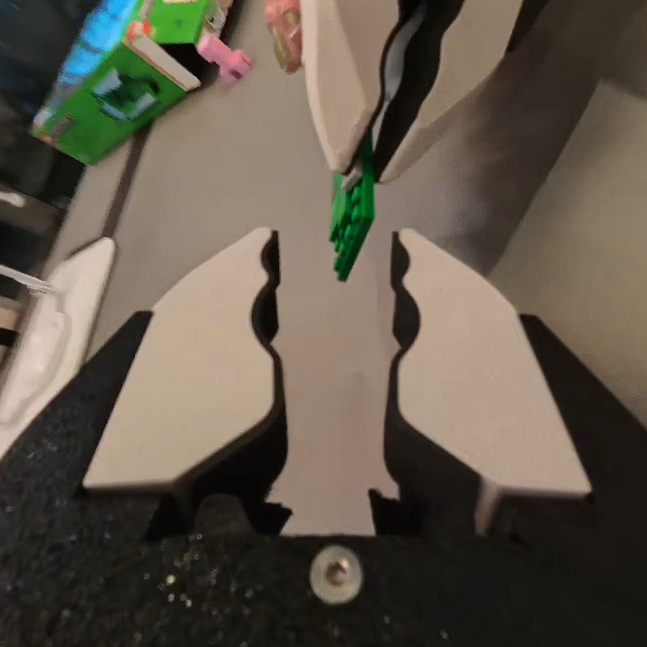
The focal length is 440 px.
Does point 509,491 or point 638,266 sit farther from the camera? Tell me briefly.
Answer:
Point 638,266 is the farther one.
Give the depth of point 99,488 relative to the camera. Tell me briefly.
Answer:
About 6.6cm from the camera.
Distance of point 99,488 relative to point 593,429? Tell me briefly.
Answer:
The distance is about 7.4cm.
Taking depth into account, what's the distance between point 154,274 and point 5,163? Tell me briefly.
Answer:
approx 352.5cm
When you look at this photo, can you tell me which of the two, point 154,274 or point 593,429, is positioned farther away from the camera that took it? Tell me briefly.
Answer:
Point 154,274 is more distant.
